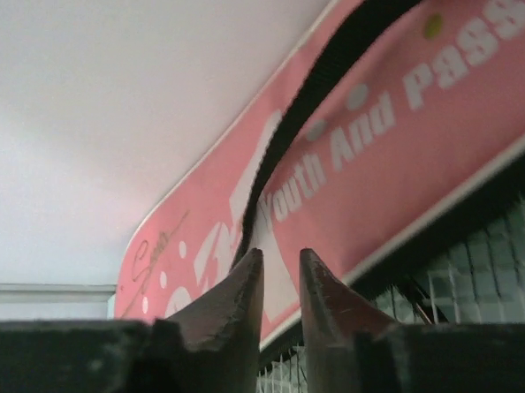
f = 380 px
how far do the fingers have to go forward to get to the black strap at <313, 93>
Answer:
0.066 metres.
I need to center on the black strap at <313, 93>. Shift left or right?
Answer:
I'd say right.
